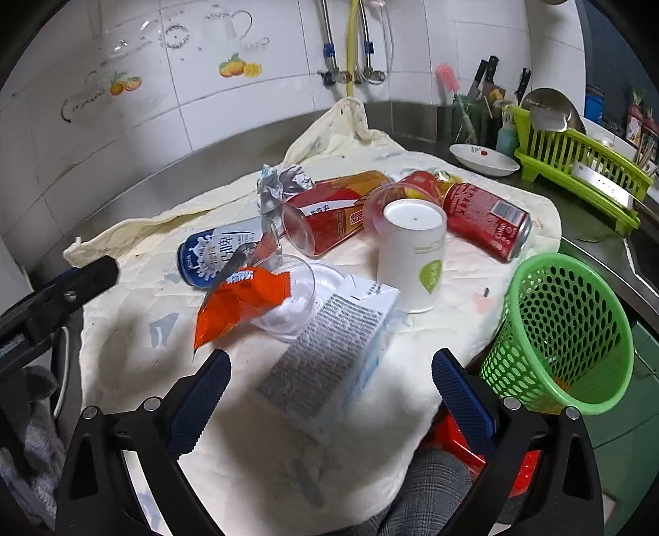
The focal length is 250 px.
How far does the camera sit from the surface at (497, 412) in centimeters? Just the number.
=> 6.2
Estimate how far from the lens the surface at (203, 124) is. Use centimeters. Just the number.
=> 39.6
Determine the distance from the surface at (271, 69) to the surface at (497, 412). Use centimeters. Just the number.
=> 65.0
